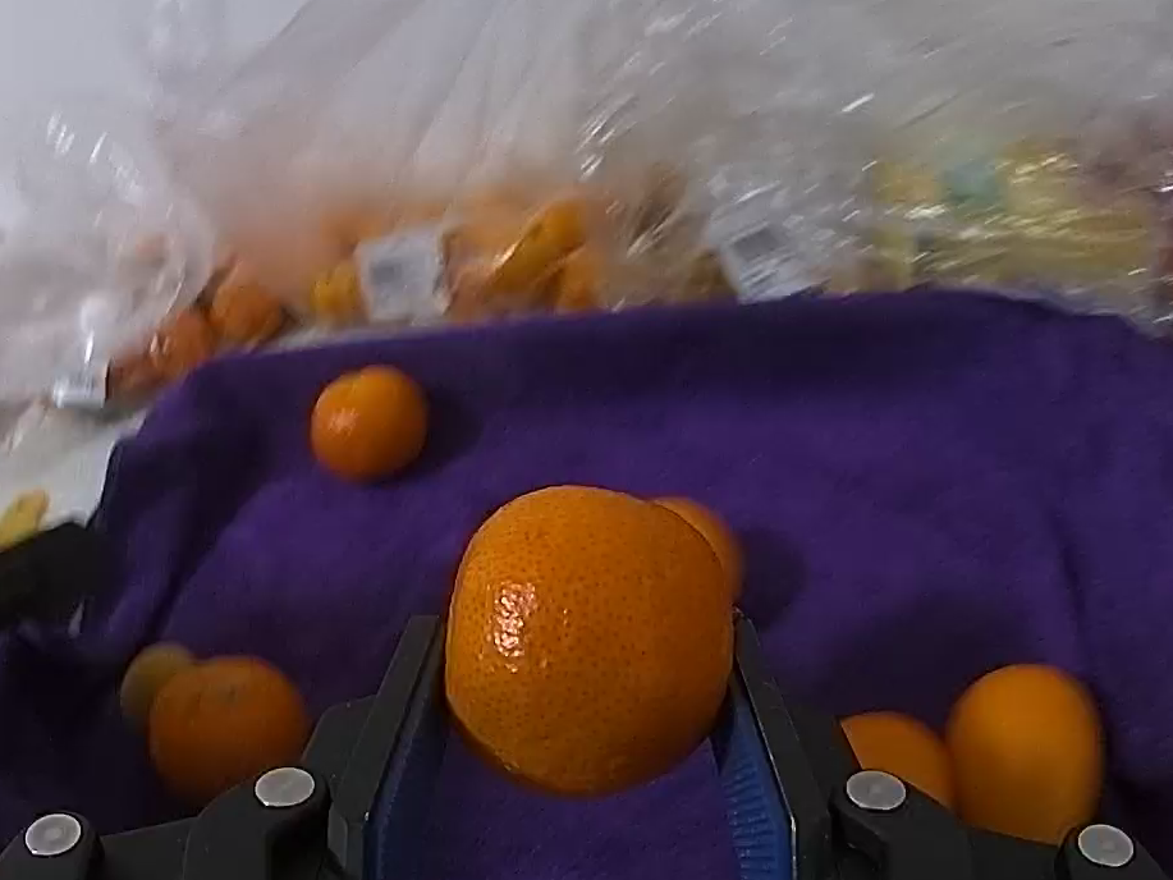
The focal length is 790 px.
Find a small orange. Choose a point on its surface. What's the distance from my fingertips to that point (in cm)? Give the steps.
Where the fingertips would meet: pixel (588, 656), depth ≈ 12.9 cm
Small orange: pixel (370, 420), depth ≈ 25.7 cm
Forward = object depth − fingertip depth = 25.7 − 12.9 = 12.8 cm
Right of the fingertips ≈ -7.2 cm
Down from the fingertips ≈ -4.3 cm
Distance = √(forward² + right² + down²) = √(12.8² + (-7.2)² + (-4.3)²) = 15.3 cm
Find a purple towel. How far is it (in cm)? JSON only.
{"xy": [952, 489], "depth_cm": 20.4}
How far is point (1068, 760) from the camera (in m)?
0.113
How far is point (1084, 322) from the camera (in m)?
0.195
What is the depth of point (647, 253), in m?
0.275
